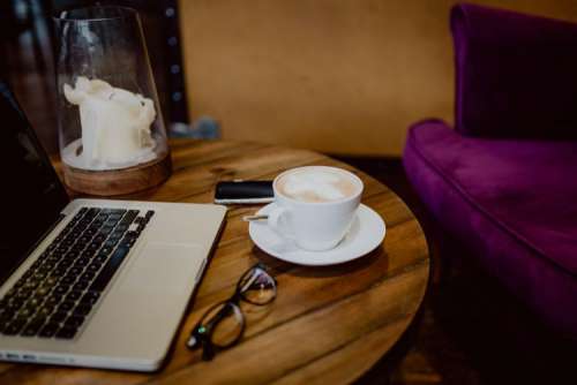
<question>Compared with the white coffee cup located at [315, 205], is the spot at [492, 208] closer to the camera? Reply YES or NO.</question>
<answer>NO</answer>
<question>camera to the spot at [98, 220] distance pls
Roughly is fine. Answer in a sentence.</question>
<answer>That's 939 mm.</answer>
<question>dist the white candle located at [111, 121] to the glass candle holder located at [107, 104]? Roughly is fine. Answer in a sentence.</question>
<answer>The distance is about 23 mm.</answer>
<question>Which one is closer to the lens, the white saucer located at [341, 254] or the glass candle holder located at [107, 104], in this image? Answer in a sentence.</question>
<answer>The white saucer is nearer.</answer>
<question>Check if the white candle located at [111, 121] is closer to camera than the eyeglasses located at [230, 312]. Reply YES or NO.</question>
<answer>NO</answer>
<question>Which one is more distant from the lens: the spot at [320, 241] or the spot at [463, 156]? Answer in a sentence.</question>
<answer>The spot at [463, 156] is further away.</answer>
<question>What's the straight distance from the eyeglasses located at [230, 312] over to the spot at [492, 208]? Roughly is fine. Tell me briefly.</question>
<answer>Best guess: 508 mm.</answer>
<question>How far from the spot at [98, 220] is the white coffee cup located at [315, 205]? Roughly is fine. Tell me briefly.</question>
<answer>Roughly 287 mm.</answer>
